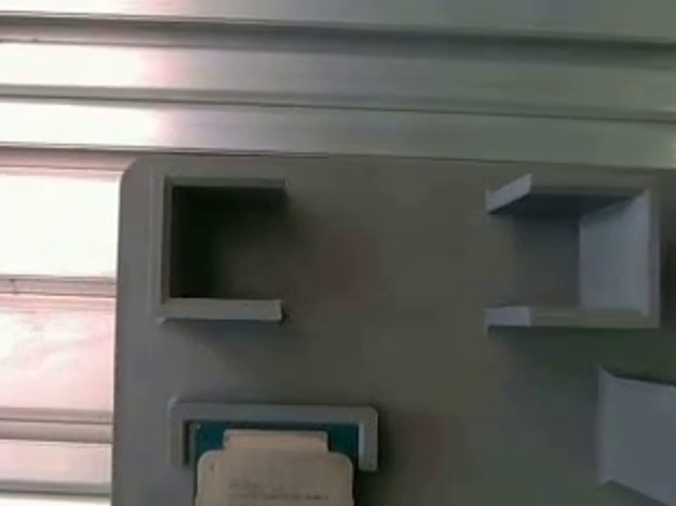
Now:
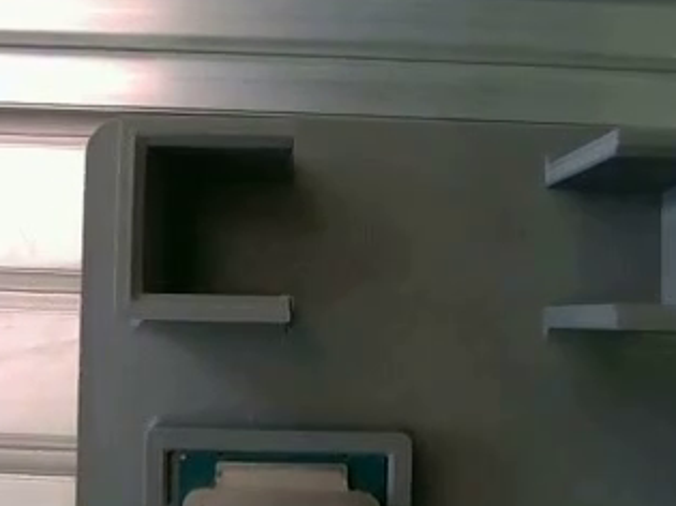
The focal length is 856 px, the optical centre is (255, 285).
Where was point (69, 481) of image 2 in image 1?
[107, 448]
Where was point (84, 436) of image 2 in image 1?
[119, 412]
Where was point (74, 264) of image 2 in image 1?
[110, 274]
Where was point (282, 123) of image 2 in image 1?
[276, 163]
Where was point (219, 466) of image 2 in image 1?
[227, 433]
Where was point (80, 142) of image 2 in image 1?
[115, 175]
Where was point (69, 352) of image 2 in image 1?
[107, 344]
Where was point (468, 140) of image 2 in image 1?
[425, 175]
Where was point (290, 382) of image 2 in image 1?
[283, 368]
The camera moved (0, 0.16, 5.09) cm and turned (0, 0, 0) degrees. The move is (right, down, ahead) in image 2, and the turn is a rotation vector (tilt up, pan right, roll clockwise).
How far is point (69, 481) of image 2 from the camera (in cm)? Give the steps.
Match in image 1: (107, 448)
Lens distortion: small
Corrected for the turn = (107, 448) rotated by (0, 0, 0) degrees = (107, 448)
Disparity in x = 107 - 69 = 38 px
Pixels from centre = 107 - 255 = -148 px
Depth = (focal length × move right - pixels from centre × move ahead) / disparity = (856 × 0 - (-148) × 5.09) / 38 = (0 - (-753.32)) / 38 = 753.32 / 38 = 19.8 cm
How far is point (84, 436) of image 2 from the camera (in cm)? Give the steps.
Match in image 1: (119, 412)
Lens distortion: small
Corrected for the turn = (119, 412) rotated by (0, 0, 0) degrees = (119, 412)
Disparity in x = 119 - 84 = 35 px
Pixels from centre = 119 - 255 = -136 px
Depth = (focal length × move right - pixels from centre × move ahead) / disparity = (856 × 0 - (-136) × 5.09) / 35 = (0 - (-692.24)) / 35 = 692.24 / 35 = 19.8 cm
